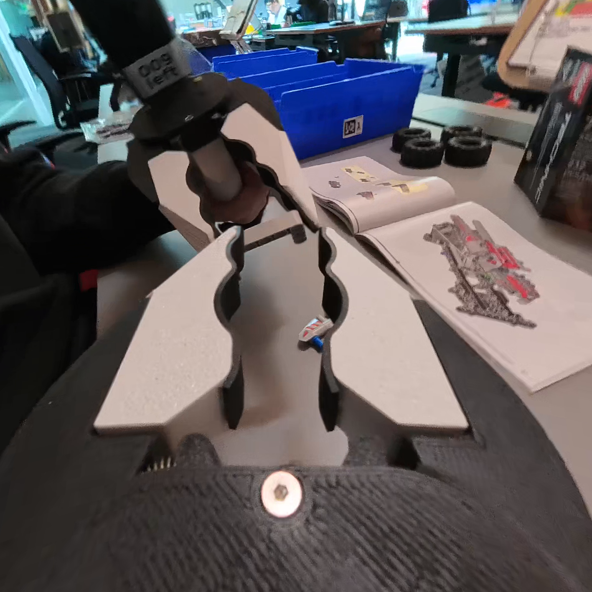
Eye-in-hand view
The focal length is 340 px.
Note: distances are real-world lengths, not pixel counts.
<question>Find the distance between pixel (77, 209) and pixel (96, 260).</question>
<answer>5.3 centimeters</answer>
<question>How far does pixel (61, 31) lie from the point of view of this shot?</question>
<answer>250.0 centimeters</answer>
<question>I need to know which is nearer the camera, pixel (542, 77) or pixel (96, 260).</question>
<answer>pixel (96, 260)</answer>
